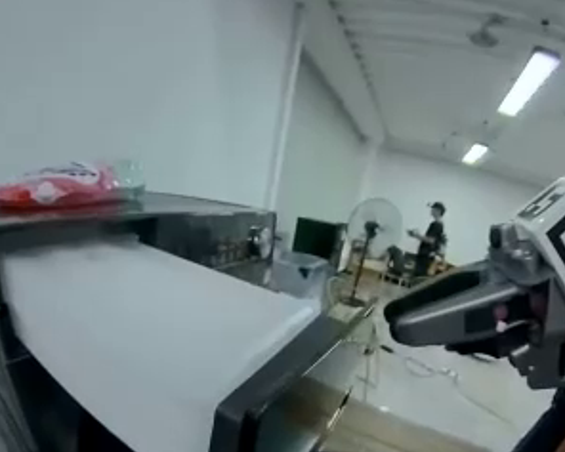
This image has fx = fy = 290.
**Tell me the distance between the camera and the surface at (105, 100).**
1.00 m.

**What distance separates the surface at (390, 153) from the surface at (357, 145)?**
1.06 m.

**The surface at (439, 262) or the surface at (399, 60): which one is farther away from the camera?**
The surface at (439, 262).

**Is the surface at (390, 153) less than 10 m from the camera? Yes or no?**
Yes.

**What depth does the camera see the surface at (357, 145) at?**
4.99 m.

